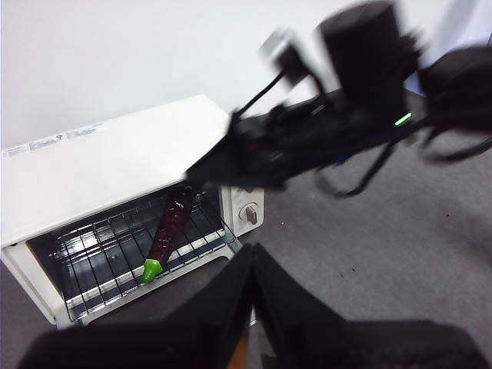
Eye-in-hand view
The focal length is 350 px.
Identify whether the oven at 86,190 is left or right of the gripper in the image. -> left
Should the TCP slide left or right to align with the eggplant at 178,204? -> left
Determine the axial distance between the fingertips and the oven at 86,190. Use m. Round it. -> 0.31
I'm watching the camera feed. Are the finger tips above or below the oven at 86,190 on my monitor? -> below
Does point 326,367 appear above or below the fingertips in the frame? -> below
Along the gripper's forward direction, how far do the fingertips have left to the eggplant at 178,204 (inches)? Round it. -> 16
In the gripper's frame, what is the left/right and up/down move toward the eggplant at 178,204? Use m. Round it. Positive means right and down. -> [-0.12, 0.15]
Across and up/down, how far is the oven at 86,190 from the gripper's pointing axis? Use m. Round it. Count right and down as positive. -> [-0.21, 0.09]
